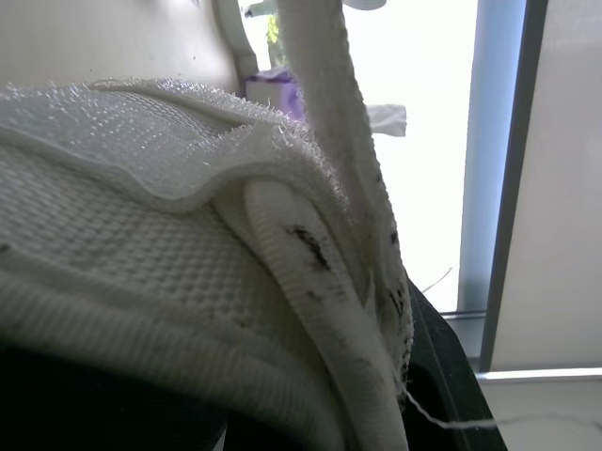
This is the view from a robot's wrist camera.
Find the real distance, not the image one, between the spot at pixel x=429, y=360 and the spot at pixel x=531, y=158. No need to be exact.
82 cm

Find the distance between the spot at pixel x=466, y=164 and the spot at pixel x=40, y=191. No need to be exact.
88 cm

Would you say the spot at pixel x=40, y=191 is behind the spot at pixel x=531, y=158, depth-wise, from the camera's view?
No

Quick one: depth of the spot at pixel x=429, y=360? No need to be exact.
6 cm

